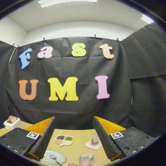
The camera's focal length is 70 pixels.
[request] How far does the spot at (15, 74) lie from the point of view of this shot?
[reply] 702 millimetres
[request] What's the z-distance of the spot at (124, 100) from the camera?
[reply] 781 millimetres
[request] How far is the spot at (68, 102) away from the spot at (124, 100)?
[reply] 666 millimetres
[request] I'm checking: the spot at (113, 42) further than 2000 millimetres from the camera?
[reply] nope
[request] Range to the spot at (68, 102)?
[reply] 757 millimetres
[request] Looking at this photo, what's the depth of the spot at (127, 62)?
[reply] 831 millimetres
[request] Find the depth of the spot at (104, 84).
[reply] 805 millimetres
